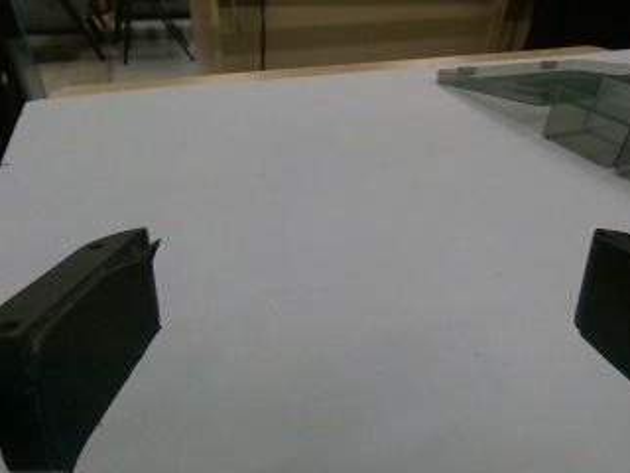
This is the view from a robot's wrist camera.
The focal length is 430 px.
[request] From where the camera sits, does pixel (463, 253) lie nearer than the white worktop at (317, 198)? True or false?
[reply] true
[request] depth of pixel (489, 259)
[reply] around 0.213 m
[request] How far away does pixel (186, 278) sit from the point where this was shot?
[reply] around 0.197 m
[request] Am I right that pixel (406, 442) is closer to the camera than pixel (280, 87), or not? True or false?
[reply] true
[request] Depth to pixel (310, 403), please.
[reply] around 0.148 m
[request] How far into the scene is pixel (16, 77), counting from the camera?
[reply] around 1.232 m
